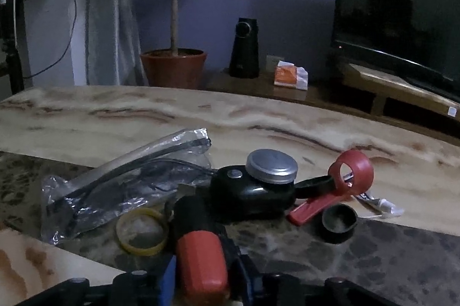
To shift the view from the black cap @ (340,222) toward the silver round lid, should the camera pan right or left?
left
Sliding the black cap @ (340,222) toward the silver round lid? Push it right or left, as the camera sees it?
left
